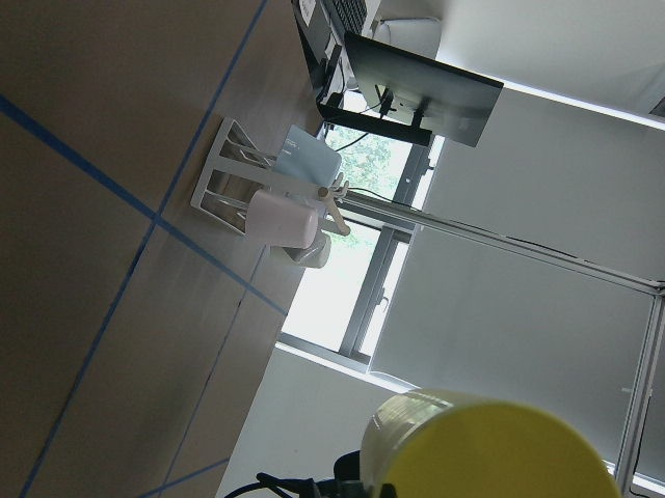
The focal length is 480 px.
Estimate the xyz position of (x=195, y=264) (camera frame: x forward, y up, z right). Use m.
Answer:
(0.715, -0.018, -0.203)

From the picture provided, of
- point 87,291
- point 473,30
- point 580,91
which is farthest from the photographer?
point 580,91

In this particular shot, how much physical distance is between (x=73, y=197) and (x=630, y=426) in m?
1.288

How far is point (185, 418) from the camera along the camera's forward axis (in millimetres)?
875

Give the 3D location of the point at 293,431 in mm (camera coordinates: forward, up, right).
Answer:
(2383, -886, -195)

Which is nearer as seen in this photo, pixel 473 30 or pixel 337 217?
pixel 337 217

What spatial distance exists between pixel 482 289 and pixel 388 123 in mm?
1570

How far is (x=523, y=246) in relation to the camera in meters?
1.299

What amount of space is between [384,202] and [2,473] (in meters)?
1.067

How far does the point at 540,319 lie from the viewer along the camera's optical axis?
2442mm

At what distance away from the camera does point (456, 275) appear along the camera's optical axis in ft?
8.338

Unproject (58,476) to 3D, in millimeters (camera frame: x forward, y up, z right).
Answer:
(557, -261, -318)

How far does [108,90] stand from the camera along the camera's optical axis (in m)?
0.441

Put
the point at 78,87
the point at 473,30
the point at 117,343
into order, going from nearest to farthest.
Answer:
the point at 78,87 < the point at 117,343 < the point at 473,30

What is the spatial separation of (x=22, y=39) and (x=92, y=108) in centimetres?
9.0

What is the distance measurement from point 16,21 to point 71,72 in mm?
61

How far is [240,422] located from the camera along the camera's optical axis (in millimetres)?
1233

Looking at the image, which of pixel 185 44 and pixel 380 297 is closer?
pixel 185 44

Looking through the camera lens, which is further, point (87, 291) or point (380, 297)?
point (380, 297)

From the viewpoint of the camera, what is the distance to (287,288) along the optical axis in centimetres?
124.7

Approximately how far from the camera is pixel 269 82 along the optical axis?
29.83 inches

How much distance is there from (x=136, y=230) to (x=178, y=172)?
9.2 cm

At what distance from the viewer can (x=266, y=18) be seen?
26.87 inches
